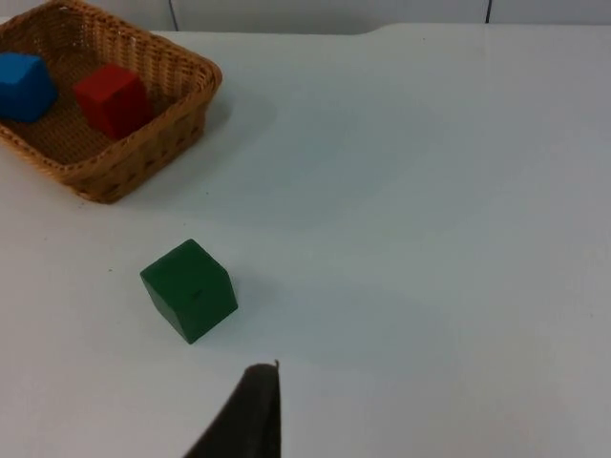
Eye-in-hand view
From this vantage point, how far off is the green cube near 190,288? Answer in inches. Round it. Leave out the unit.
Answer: 17
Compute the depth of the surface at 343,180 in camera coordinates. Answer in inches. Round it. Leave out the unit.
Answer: 22
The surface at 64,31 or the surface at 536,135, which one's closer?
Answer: surface at 536,135
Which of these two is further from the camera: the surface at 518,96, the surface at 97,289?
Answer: surface at 518,96
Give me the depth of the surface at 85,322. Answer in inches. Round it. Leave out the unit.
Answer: 19
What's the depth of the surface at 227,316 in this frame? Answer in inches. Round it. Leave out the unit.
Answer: 18
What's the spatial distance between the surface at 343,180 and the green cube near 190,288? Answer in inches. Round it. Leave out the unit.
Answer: 8
